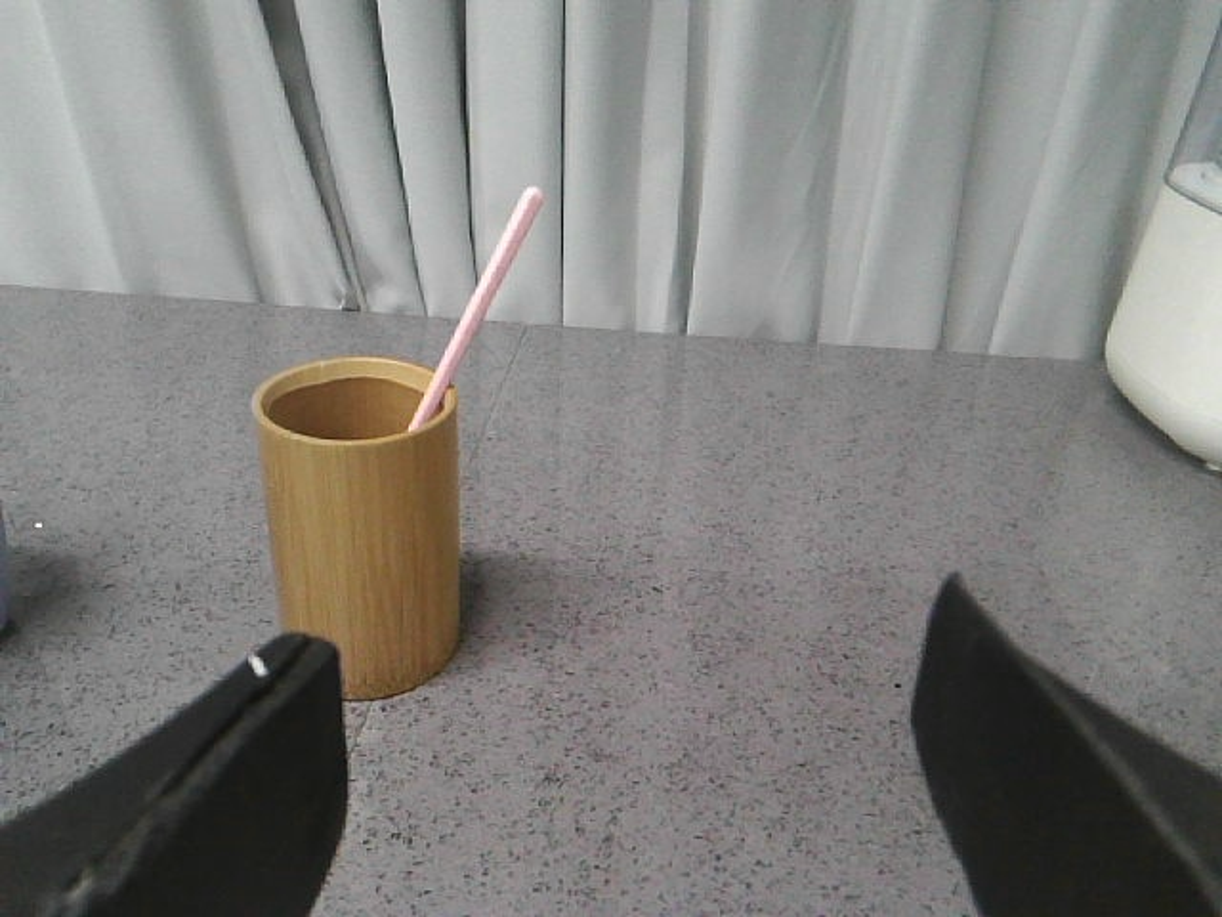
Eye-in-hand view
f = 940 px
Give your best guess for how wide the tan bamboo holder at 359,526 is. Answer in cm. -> It measures about 8 cm.
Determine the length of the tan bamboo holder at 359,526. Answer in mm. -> Looks like 151 mm.
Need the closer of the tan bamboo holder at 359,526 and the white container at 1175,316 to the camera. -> The nearer one is the tan bamboo holder.
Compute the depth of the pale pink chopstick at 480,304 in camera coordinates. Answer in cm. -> Around 38 cm.
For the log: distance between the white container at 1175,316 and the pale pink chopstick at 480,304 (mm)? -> It's about 506 mm.
